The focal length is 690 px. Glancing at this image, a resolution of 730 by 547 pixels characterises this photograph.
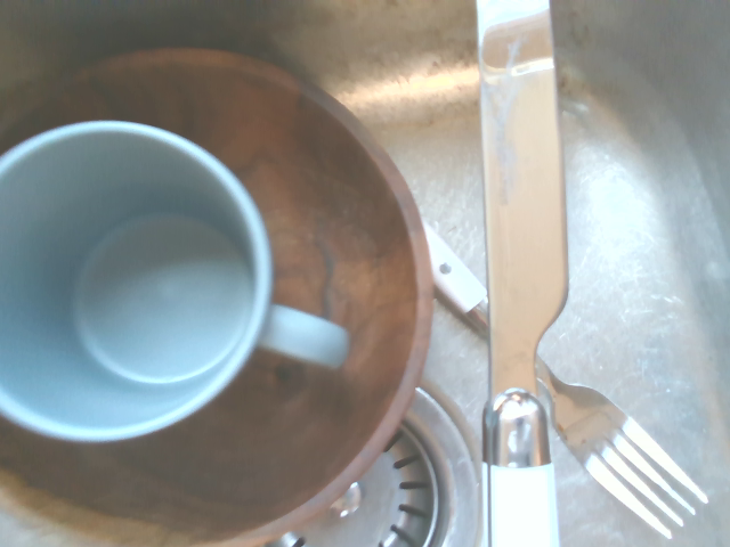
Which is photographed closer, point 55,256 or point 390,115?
point 55,256

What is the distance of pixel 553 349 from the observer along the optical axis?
29.0 centimetres

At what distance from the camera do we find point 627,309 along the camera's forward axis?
0.294 m

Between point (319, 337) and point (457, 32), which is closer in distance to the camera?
point (319, 337)

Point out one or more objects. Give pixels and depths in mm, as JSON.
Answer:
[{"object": "drain grate", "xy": [424, 484], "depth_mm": 290}]

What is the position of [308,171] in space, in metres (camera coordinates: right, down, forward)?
(-0.023, -0.042, 0.279)

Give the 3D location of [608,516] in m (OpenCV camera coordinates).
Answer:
(0.098, 0.097, 0.281)

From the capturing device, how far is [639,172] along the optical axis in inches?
11.82

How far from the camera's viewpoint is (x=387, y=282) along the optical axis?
0.882 ft

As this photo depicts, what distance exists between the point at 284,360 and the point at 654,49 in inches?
7.57

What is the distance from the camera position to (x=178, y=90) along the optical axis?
257 millimetres

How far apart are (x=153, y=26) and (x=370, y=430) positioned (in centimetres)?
15.8

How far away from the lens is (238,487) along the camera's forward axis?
0.265 m

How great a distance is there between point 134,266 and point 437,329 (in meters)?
0.126

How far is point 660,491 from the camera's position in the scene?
28.3 centimetres

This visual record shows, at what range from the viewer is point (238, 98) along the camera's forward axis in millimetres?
264

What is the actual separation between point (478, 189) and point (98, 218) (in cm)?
15.5

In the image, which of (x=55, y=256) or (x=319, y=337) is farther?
(x=55, y=256)
